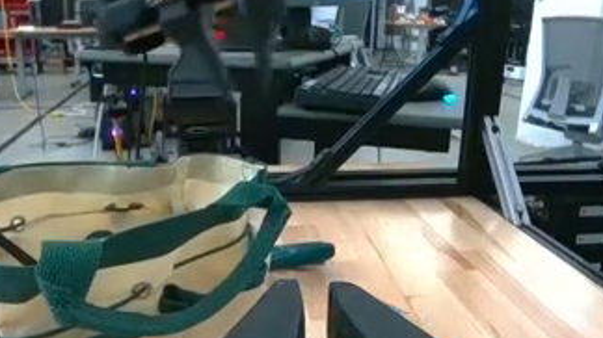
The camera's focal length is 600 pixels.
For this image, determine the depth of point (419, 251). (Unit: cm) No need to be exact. The depth is 58 cm.
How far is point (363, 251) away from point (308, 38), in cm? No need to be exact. About 93 cm apart.
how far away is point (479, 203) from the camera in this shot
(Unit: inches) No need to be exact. Looks like 28 in.
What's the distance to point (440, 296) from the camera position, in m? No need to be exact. Point (440, 296) sits about 0.50 m away.
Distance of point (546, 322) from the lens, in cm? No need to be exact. Roughly 47 cm from the viewpoint.
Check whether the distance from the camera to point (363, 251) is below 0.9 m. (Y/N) Y
